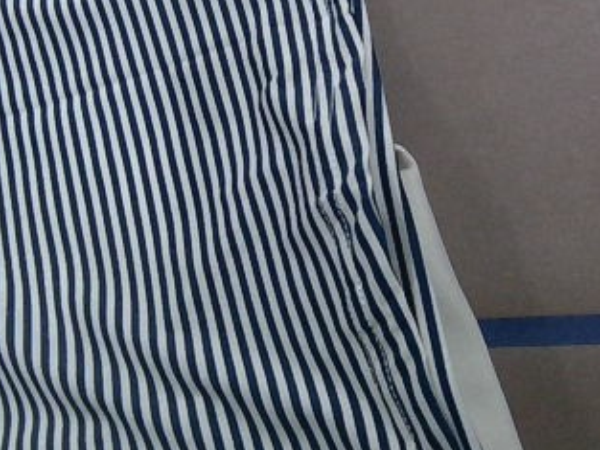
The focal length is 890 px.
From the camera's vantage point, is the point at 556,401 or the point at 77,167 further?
the point at 77,167

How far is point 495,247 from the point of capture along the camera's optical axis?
31.0 cm

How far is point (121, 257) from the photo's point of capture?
33.0 cm

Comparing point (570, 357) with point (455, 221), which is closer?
point (570, 357)

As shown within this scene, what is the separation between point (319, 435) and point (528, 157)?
123mm

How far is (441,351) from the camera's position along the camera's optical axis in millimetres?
286

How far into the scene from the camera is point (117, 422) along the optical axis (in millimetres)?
309

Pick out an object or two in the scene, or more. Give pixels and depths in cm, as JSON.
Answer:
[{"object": "shirt", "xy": [48, 328], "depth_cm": 32.6}, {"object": "cream strip", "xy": [472, 385], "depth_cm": 29.0}]

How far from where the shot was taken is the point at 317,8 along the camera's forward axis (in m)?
0.334

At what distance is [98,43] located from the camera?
0.356 meters

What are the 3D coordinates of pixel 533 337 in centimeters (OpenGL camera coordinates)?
(7.8, -3.8, -29.8)

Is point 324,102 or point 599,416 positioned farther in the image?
point 324,102

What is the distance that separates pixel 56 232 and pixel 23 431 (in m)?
0.075

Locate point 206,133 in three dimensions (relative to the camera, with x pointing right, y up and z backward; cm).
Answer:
(-3.6, 3.5, -33.6)

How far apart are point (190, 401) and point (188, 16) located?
150mm

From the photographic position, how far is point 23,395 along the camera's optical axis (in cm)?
32.1

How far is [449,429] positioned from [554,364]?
0.142ft

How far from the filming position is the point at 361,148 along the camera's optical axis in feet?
1.014
